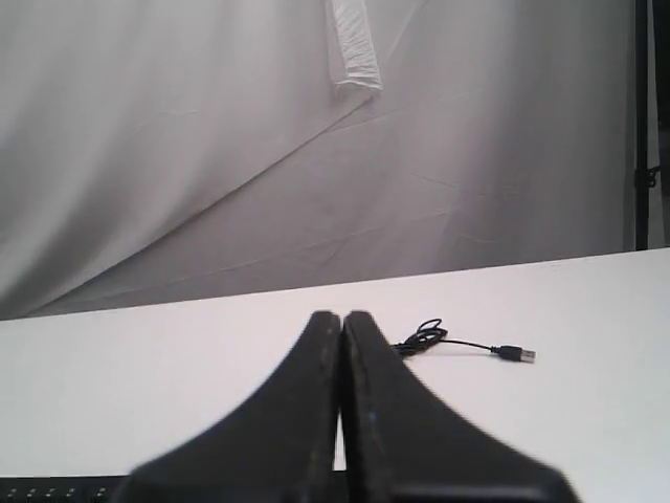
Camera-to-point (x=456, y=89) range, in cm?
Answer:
103.1 cm or so.
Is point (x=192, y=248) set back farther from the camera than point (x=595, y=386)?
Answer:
Yes.
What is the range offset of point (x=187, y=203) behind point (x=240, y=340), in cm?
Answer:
Point (x=187, y=203) sits 53.9 cm further back.
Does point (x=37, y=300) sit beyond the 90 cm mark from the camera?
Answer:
Yes.
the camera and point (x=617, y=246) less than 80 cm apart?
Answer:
No.
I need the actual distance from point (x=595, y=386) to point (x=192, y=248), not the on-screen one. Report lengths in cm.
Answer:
My estimate is 96.1 cm.
